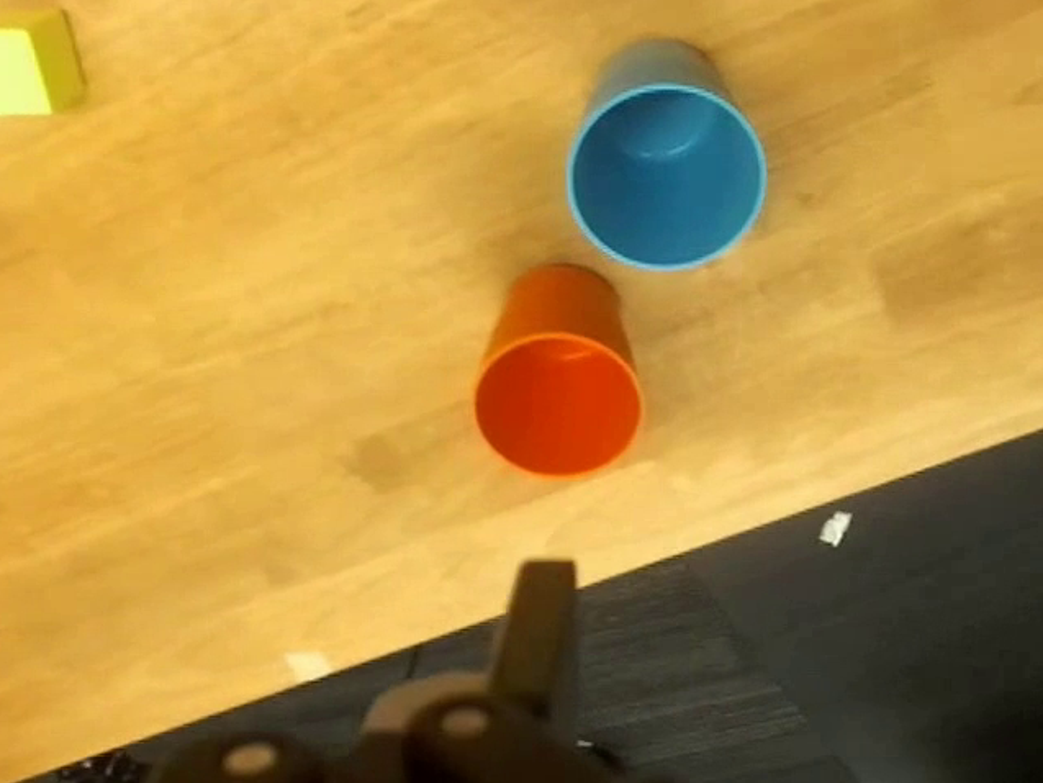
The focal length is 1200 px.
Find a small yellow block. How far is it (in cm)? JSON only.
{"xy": [18, 43], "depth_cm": 47.1}
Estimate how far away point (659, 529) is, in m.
0.676
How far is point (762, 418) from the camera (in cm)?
63.2
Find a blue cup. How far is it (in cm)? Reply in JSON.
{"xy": [667, 158], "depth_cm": 53.1}
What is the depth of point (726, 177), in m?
0.492
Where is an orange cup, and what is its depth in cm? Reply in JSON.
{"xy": [557, 387], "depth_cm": 56.8}
